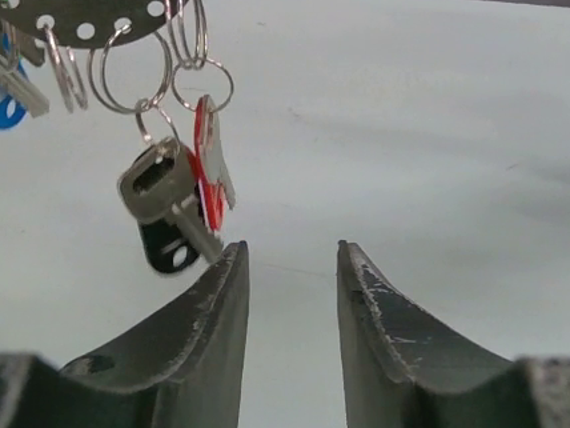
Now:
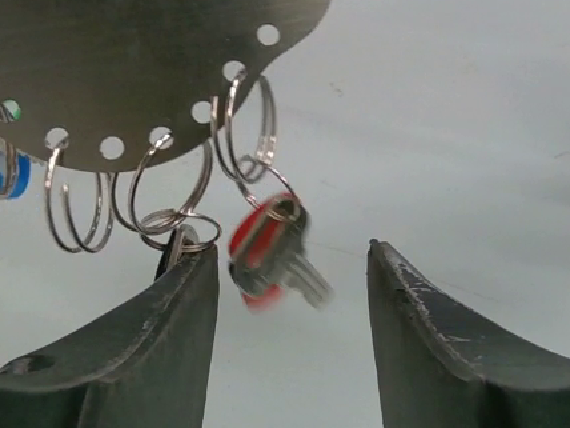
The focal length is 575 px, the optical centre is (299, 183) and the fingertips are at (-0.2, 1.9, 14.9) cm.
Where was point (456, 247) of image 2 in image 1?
[417, 259]
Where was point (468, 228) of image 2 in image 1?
[427, 240]
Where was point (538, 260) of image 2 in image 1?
[494, 268]
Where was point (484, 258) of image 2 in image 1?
[443, 268]
